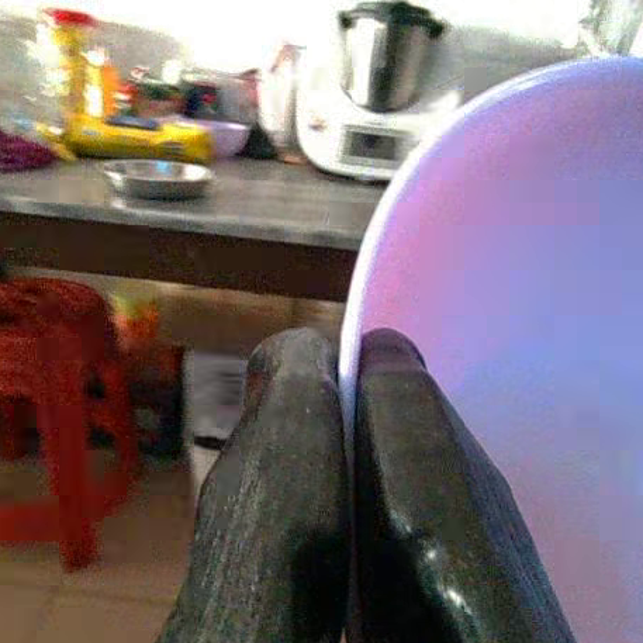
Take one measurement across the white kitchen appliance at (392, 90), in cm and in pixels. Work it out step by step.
Real size ≈ 29.9 cm
Edges: (297, 90), (460, 90)
Size in pixels = 460 − 297 = 163 px
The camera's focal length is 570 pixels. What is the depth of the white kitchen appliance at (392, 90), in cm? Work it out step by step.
Distance = focal length × real size / size in pixels = 570 × 29.9 / 163 = 104.6 cm
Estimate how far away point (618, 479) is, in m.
0.133
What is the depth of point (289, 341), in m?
0.087
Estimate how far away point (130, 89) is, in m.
1.152
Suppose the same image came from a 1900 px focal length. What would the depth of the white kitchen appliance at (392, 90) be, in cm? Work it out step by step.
Distance = focal length × real size / size in pixels = 1900 × 29.9 / 163 = 348.5 cm
